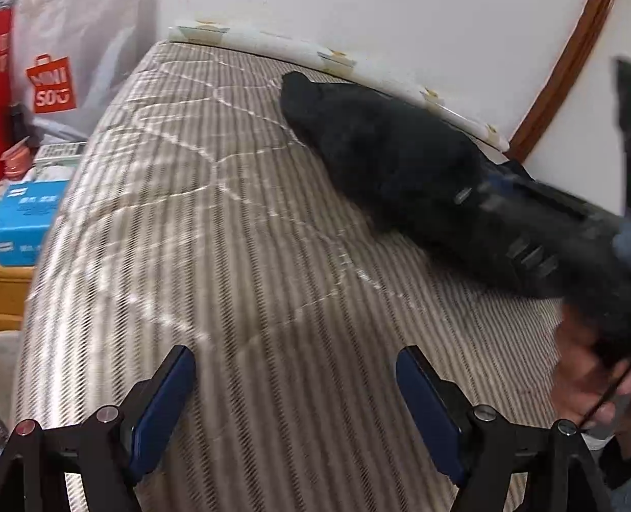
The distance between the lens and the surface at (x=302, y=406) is 5.0 in.
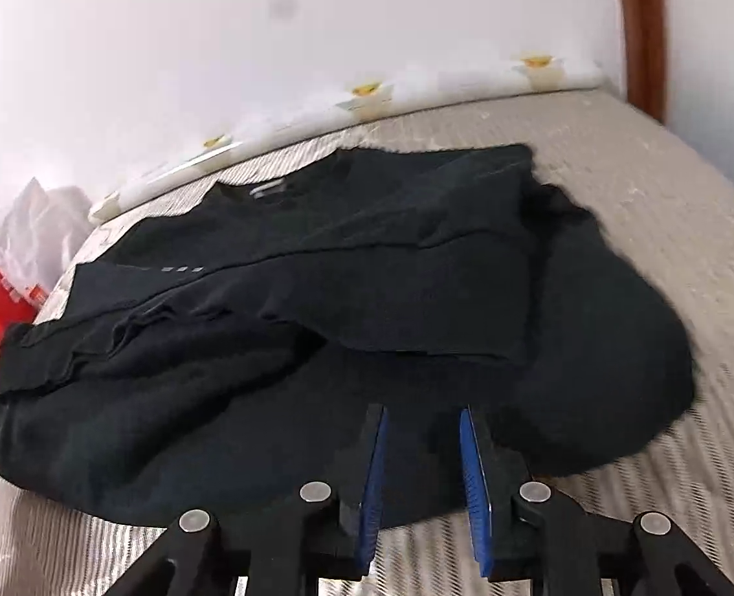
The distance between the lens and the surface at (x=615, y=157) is 12.4 in.
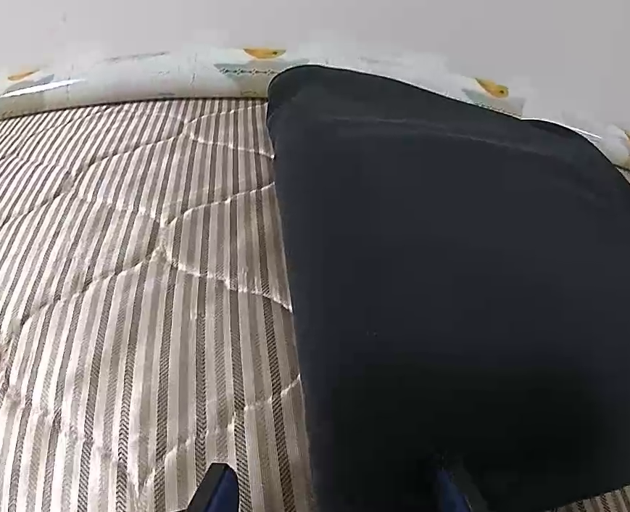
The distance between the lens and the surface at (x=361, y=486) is 4.6 in.
